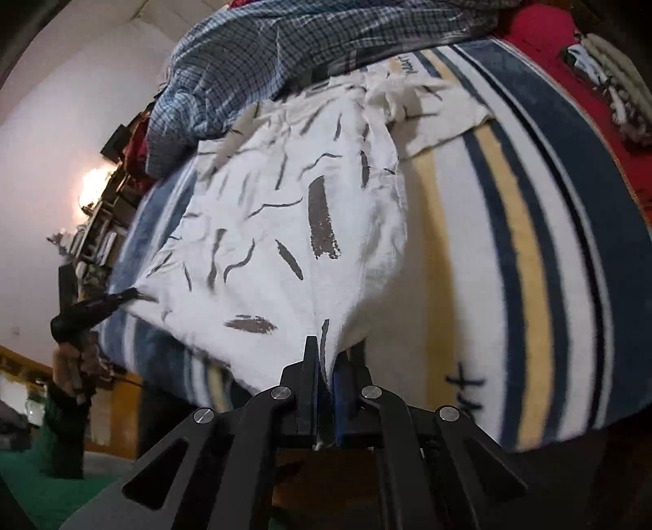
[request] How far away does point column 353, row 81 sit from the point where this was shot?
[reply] roughly 377 mm
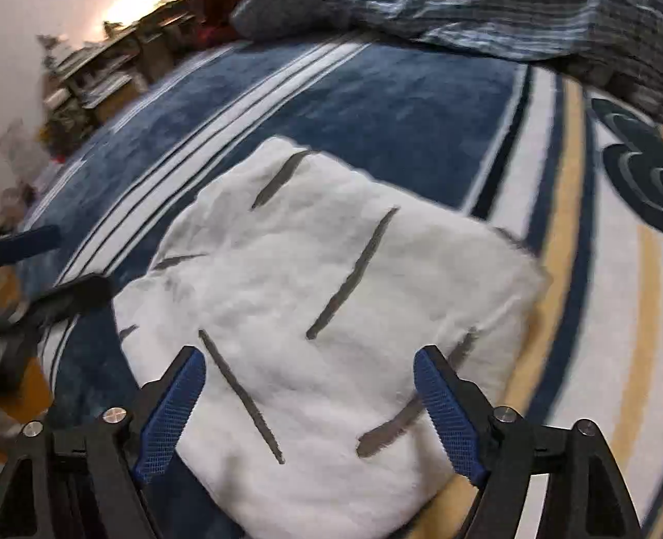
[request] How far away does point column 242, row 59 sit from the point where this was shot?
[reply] roughly 489 mm
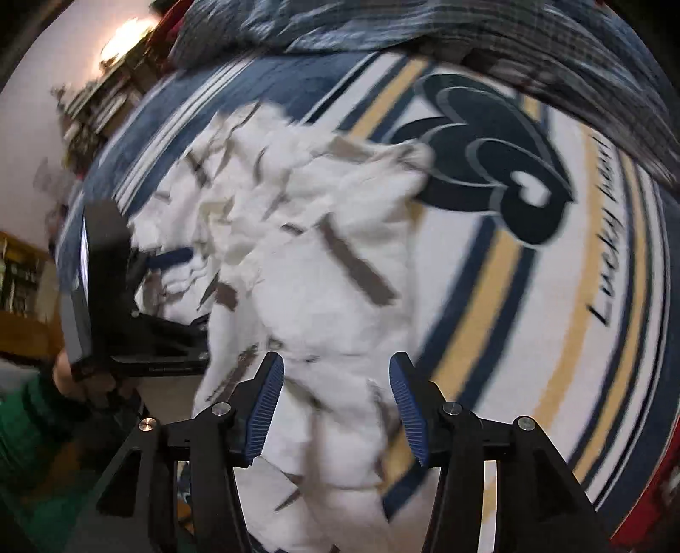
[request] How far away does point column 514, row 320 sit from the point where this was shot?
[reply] roughly 160 mm
